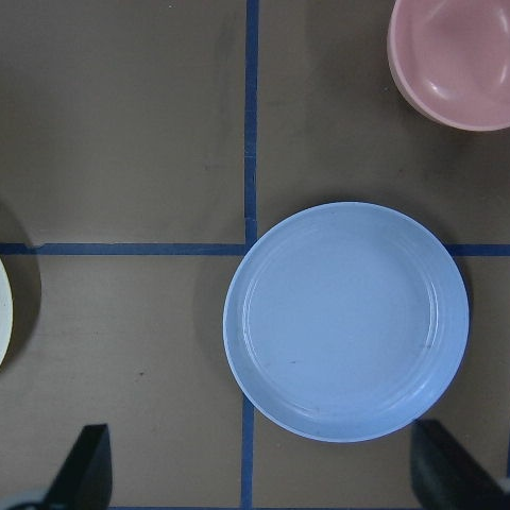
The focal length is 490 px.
Which way should the blue plate @ x=347, y=308 slide to reach the farther side edge of the photo, left or right?
Answer:
left
Which half, top or bottom, does the pink plate @ x=475, y=63 occupy after the frame is given a three-quarter turn clockwise?
Answer:
top
